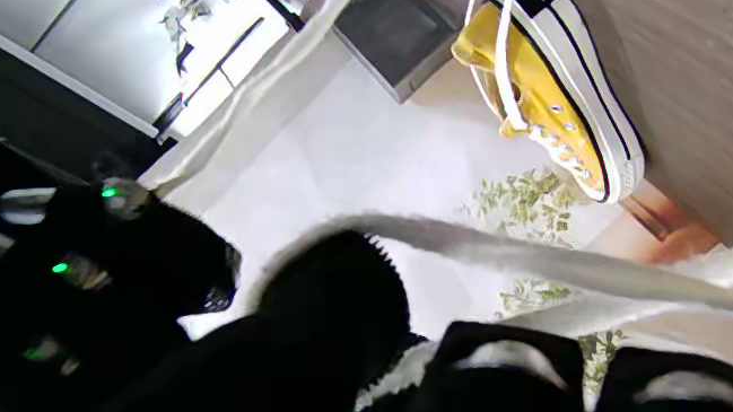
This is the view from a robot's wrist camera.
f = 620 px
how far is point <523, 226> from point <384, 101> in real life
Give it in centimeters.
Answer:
Somewhere around 25.6 cm.
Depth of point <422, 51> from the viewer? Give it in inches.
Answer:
Somewhere near 28.3 in.
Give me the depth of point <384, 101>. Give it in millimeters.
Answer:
Roughly 745 mm.
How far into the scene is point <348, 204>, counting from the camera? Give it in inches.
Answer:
The camera is 28.4 in from point <348, 204>.
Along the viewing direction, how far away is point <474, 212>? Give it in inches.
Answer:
I'd say 24.1 in.
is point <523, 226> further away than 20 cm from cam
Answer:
yes
